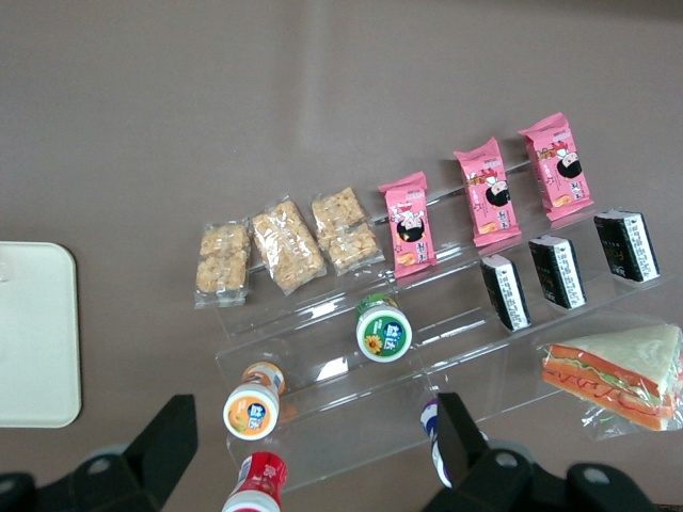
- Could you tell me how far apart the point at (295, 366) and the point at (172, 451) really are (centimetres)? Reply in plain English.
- Just about 47.9 centimeters.
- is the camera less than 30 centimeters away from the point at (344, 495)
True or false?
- False
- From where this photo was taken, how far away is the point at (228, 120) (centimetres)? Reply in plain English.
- 55.0 centimeters, roughly.
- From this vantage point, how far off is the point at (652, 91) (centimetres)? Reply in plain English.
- 55.2 centimeters.
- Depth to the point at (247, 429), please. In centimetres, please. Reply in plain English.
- Roughly 42.1 centimeters.
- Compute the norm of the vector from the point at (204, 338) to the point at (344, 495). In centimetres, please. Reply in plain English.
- The distance is about 31.4 centimeters.
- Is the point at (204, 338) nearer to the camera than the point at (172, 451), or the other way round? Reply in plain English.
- Looks like the point at (172, 451).
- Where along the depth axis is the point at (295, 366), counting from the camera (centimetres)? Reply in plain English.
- Somewhere near 58.7 centimeters.
